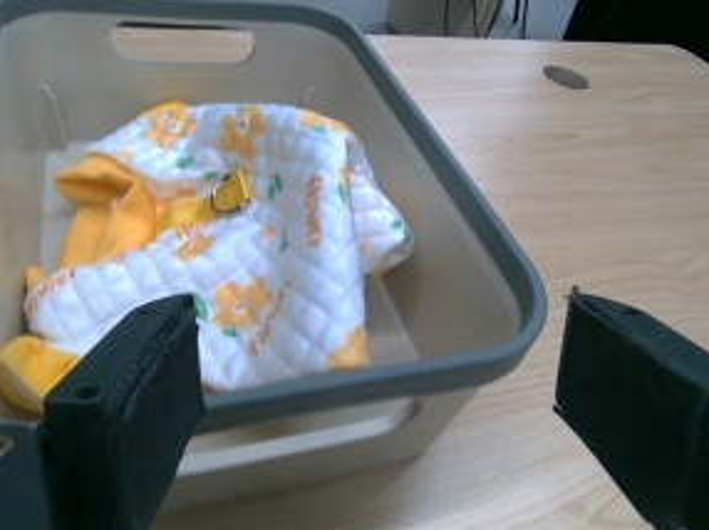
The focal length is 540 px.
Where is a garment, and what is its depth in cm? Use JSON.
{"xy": [271, 261], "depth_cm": 22.7}
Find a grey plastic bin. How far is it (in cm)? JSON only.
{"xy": [53, 90], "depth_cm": 30.7}
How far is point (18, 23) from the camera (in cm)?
27.4
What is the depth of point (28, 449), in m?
0.062
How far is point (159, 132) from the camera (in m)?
0.299
